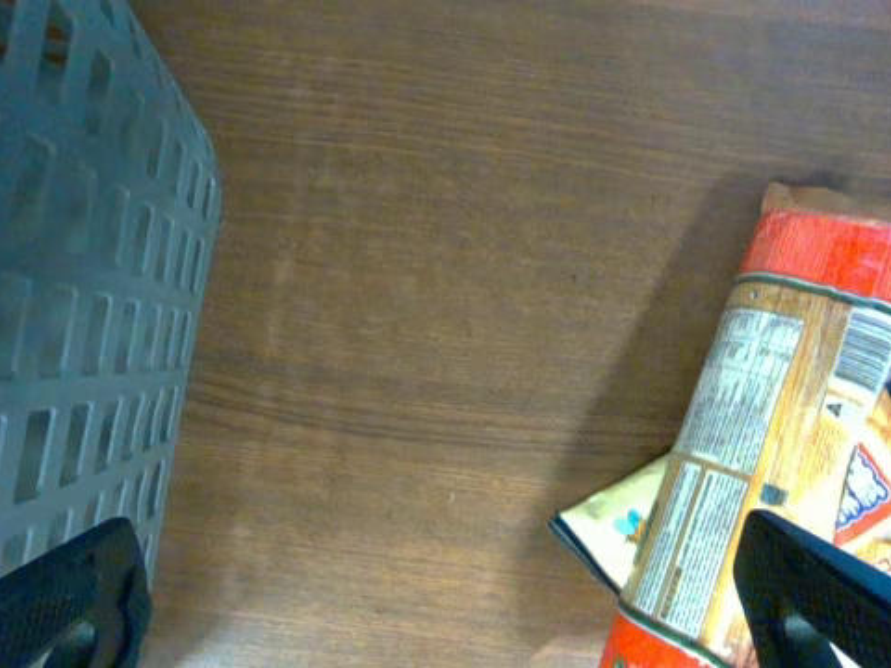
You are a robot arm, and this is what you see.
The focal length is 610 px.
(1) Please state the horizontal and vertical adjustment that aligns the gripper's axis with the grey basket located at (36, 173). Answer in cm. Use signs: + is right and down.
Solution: (-11.1, -4.0)
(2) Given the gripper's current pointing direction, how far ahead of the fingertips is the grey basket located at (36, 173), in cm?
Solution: 9.5
